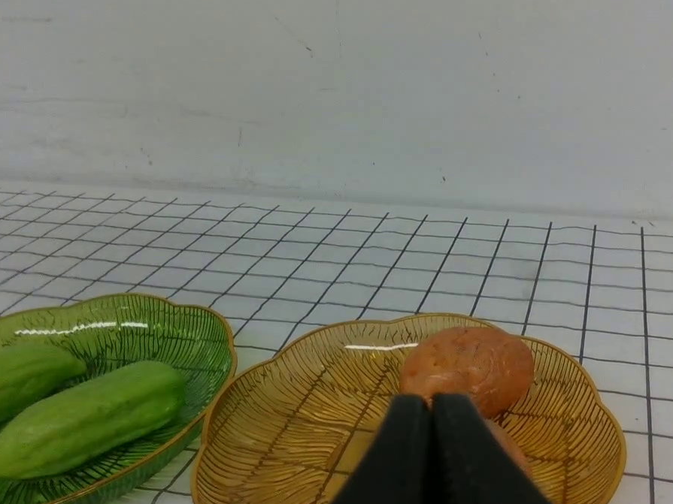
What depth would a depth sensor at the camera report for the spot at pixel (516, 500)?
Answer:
3.1 in
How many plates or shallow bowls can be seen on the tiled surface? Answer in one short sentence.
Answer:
There are two.
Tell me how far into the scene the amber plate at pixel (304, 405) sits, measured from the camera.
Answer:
19.1 in
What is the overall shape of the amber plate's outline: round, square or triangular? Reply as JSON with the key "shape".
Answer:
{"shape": "round"}
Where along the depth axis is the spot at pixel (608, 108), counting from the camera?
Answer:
27.5 in
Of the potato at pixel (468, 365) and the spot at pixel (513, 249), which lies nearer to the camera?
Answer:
the potato at pixel (468, 365)
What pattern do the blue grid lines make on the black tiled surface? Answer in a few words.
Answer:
The tiles are white with dark lines.
